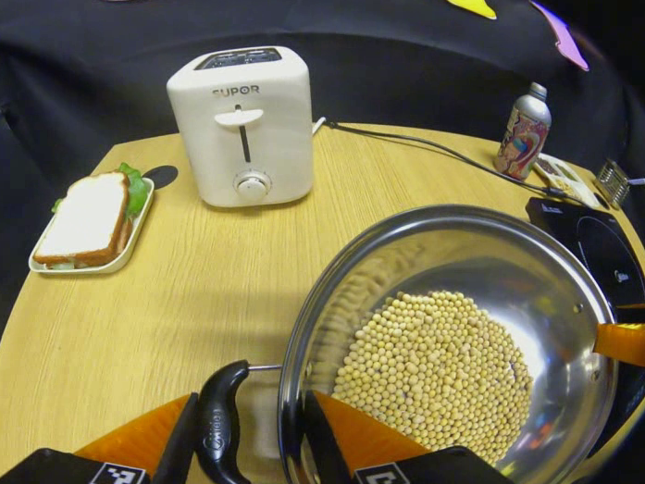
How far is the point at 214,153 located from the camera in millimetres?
229

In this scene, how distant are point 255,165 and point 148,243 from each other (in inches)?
5.21

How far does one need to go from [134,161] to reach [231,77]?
0.27 metres

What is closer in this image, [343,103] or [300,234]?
[300,234]

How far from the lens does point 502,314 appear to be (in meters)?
0.21

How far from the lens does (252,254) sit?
246 mm

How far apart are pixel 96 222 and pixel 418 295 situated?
0.952ft

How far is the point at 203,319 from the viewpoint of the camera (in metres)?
0.20

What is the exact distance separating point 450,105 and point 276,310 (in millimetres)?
510

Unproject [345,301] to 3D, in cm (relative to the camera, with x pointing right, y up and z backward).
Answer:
(1.5, -4.0, -17.4)

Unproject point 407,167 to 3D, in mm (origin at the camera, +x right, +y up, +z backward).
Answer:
(112, 108, -361)

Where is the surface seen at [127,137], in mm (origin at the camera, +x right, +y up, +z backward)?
(-333, 229, -418)

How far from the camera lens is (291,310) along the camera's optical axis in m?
0.21

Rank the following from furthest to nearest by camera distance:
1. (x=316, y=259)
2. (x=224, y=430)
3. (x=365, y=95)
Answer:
(x=365, y=95)
(x=316, y=259)
(x=224, y=430)

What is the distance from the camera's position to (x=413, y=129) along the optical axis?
45.6cm

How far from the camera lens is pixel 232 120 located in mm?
200

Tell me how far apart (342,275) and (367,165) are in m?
0.24

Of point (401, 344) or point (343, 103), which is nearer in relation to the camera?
point (401, 344)

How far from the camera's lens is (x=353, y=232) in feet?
0.90

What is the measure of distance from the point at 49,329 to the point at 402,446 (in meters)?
0.29

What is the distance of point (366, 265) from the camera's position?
0.17m

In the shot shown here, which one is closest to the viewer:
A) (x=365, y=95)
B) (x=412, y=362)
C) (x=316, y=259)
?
(x=412, y=362)

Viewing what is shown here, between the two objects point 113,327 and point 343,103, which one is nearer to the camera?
point 113,327
